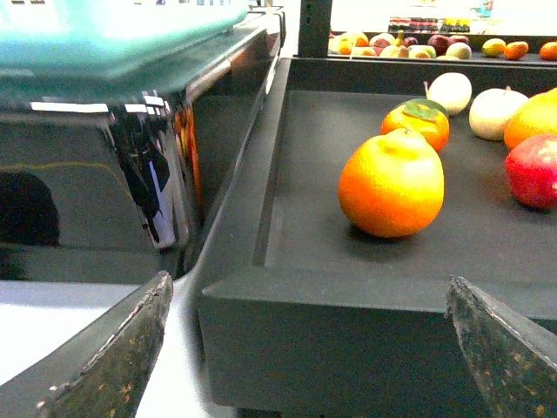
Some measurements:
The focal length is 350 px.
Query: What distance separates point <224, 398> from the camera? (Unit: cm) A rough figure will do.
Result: 16
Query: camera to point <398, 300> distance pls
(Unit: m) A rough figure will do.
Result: 0.13
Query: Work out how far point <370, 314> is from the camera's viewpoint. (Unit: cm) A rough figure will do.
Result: 13
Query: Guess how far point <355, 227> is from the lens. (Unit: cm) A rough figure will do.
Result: 30
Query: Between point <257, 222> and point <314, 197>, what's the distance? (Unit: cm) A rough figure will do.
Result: 17
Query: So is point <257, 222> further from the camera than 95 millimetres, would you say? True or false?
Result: True.
